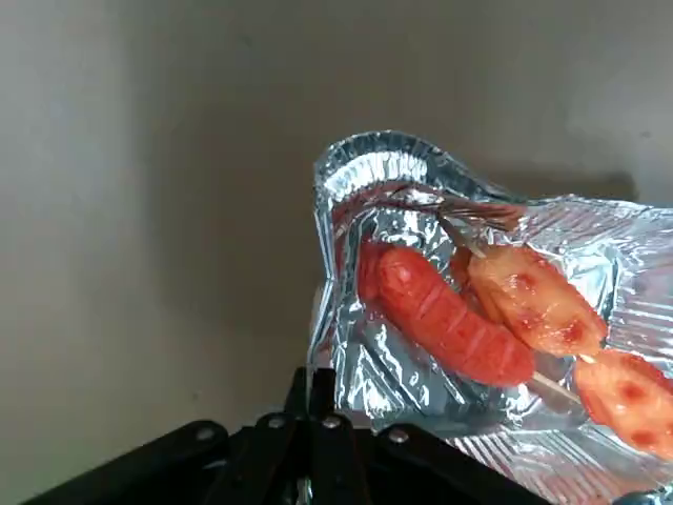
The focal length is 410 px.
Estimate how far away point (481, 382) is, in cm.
18.8
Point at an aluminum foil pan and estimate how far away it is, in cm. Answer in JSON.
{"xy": [611, 246], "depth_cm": 19.1}
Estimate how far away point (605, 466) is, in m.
0.205
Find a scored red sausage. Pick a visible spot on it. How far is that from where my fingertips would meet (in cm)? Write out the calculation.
Where the fingertips would meet: at (316, 390), depth: about 15.6 cm
Scored red sausage: at (470, 346), depth: about 18.0 cm
Ahead = object depth - fingertip depth = 18.0 - 15.6 = 2.4 cm
Right of the fingertips: about 6.7 cm
Down from the fingertips: about -1.2 cm
Total distance = sqrt(ahead^2 + right^2 + down^2) = sqrt(2.4^2 + 6.7^2 + (-1.2)^2) = 7.2 cm
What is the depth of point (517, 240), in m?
0.181
